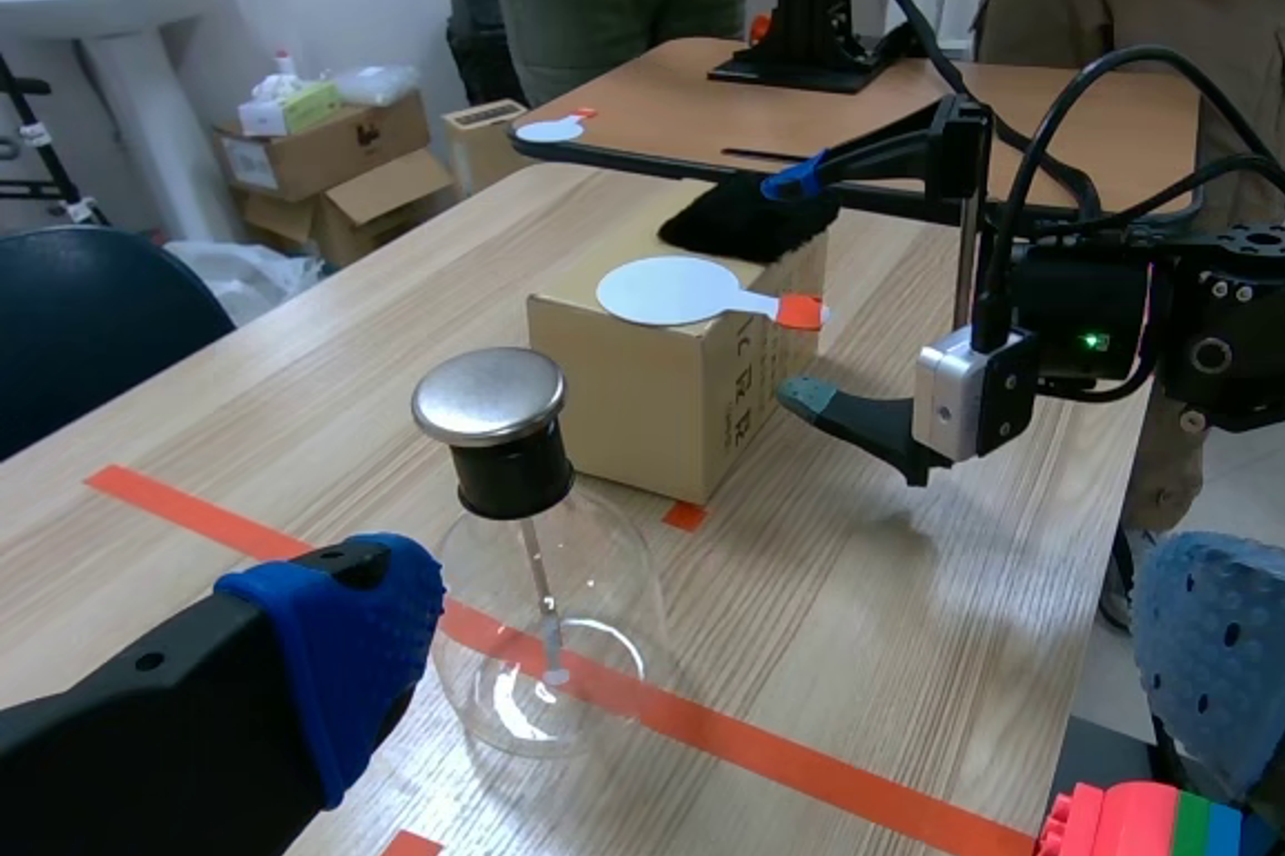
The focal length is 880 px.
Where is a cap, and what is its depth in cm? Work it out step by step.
Pixel: (492, 403)
Endpoints: (483, 349), (500, 520)
Size in the image = √((500 - 483)² + (520 - 349)²) = 172 px
Real size ≈ 5.6 cm
Depth = focal length × real size / size in the image = 880 × 5.6 / 172 = 28.7 cm
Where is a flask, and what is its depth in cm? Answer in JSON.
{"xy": [536, 554], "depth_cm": 30.5}
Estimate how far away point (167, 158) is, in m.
2.10
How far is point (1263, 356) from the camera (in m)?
0.34
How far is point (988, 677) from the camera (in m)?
0.38
